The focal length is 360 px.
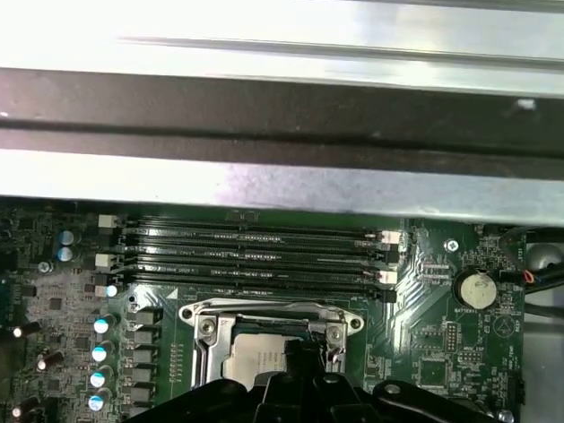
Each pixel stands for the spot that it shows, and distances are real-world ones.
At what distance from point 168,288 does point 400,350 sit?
13.6 centimetres

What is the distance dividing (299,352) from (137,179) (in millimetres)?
110

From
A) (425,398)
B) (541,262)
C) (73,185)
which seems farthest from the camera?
(541,262)

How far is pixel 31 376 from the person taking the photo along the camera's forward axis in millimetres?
197

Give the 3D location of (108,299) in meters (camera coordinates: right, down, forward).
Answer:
(-0.099, 0.050, 0.200)

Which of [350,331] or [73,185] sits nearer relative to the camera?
[73,185]

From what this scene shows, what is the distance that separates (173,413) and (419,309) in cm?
15.1

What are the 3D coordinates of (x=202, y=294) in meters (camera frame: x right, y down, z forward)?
(-0.045, 0.047, 0.200)

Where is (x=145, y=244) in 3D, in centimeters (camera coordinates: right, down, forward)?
(-7.7, 1.8, 19.9)

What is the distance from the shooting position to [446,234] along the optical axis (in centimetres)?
20.3

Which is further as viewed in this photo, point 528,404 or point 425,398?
point 528,404

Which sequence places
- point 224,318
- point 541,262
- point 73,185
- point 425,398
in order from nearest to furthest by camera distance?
point 73,185, point 425,398, point 224,318, point 541,262

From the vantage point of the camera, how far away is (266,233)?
200mm

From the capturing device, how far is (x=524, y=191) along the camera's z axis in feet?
0.17

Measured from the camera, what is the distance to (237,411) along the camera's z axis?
0.10m

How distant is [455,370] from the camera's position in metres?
0.20

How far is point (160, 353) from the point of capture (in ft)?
0.65

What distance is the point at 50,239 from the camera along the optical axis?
0.660ft

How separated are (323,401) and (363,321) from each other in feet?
0.34

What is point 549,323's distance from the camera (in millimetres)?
216

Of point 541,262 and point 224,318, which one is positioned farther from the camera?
point 541,262

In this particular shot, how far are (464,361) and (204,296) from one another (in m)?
0.15
